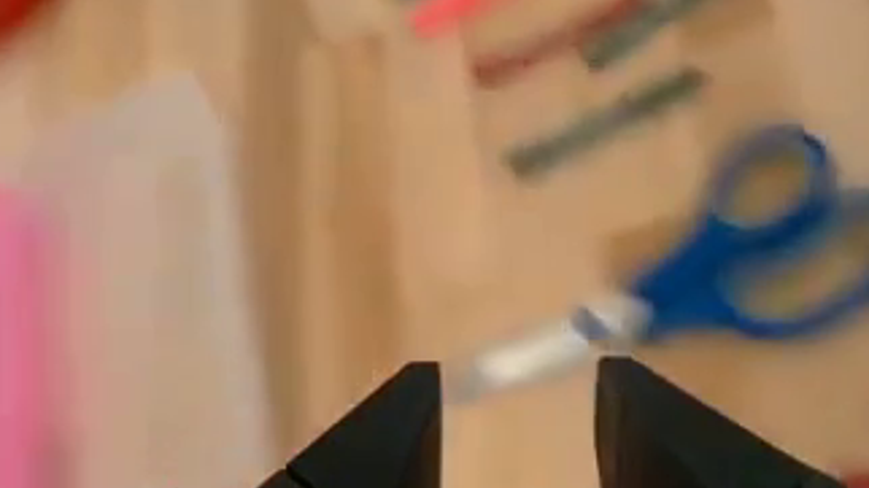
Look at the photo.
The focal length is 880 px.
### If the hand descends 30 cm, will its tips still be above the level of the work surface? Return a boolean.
false

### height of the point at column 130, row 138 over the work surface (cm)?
Its height is 1.7 cm.

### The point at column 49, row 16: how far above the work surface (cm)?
It's 0.0 cm up.

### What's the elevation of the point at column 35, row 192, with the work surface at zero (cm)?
Its height is 2.2 cm.

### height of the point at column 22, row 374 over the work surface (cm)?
Its height is 2.3 cm.

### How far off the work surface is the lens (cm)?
It's 31.9 cm up.

